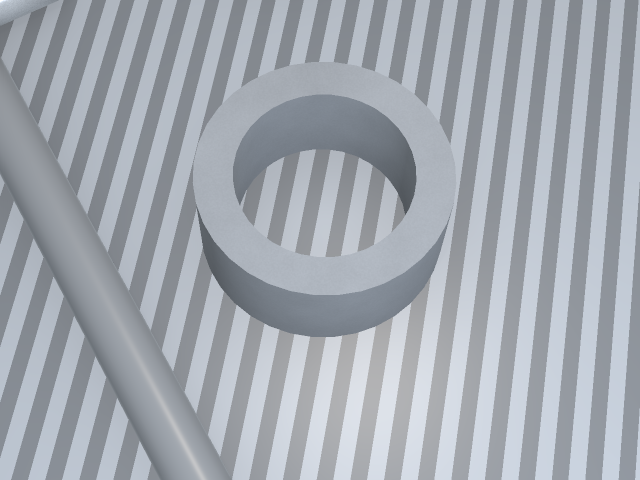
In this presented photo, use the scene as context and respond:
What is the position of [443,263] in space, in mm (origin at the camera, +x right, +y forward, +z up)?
(55, 531, -10)

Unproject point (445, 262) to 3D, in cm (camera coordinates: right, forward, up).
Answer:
(5.6, 53.2, -1.0)

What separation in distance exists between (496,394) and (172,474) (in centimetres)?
14.1

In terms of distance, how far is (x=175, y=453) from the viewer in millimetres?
467

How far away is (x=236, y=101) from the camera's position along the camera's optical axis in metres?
0.51

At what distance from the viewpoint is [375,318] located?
50.9cm

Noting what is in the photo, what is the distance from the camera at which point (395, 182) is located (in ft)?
1.78

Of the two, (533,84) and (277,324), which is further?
(533,84)

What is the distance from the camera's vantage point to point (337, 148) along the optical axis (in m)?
0.55

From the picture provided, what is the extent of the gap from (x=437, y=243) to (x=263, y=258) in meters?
0.07

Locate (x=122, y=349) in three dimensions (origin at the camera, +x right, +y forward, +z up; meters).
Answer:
(-0.080, 0.484, -0.044)

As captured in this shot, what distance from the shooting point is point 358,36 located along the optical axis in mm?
581

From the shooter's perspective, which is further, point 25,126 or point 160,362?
point 25,126

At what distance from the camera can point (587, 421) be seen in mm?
502

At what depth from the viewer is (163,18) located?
0.58 meters

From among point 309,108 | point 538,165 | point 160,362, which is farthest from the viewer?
point 538,165

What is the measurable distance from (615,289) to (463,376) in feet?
0.26

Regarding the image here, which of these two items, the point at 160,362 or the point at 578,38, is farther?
the point at 578,38

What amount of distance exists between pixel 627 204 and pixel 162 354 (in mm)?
221

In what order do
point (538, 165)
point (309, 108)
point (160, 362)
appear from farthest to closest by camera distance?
point (538, 165), point (309, 108), point (160, 362)

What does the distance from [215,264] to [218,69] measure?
0.369 feet

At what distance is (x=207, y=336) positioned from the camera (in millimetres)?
514

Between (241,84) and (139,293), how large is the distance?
0.378 feet
